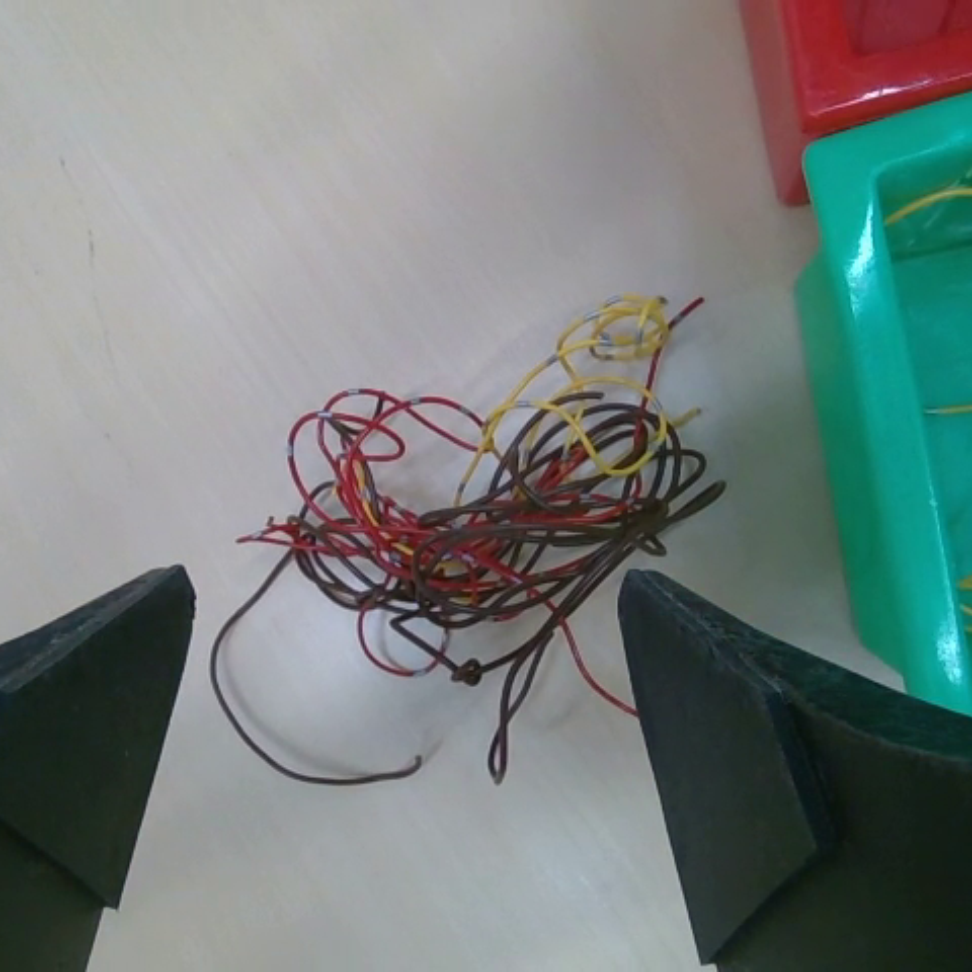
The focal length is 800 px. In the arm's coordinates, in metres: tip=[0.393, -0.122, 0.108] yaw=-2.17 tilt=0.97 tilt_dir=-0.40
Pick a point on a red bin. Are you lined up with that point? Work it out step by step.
Red bin: pixel (841, 65)
Spot straight below the gripper: (483, 568)
Error right in the picture ≈ 0.080 m
Error up in the picture ≈ 0.092 m
Picture right, in the arm's axes = (cos(yaw), sin(yaw)) = (cos(-2.17), sin(-2.17)) = (-0.564, -0.826)
Picture up, in the arm's axes = (-sin(yaw), cos(yaw)) = (0.826, -0.564)
Move = error right * picture right + error up * picture up = 0.080 * (-0.564, -0.826) + 0.092 * (0.826, -0.564) = (0.031, -0.118) m
New position = tip + move = (0.393, -0.122) + (0.031, -0.118) = (0.424, -0.240) m
Distance to move = sqrt(0.031^2 + (-0.118)^2) = 0.122 m
Lined up (within 0.02 m)? 0.122 >= 0.02, so no
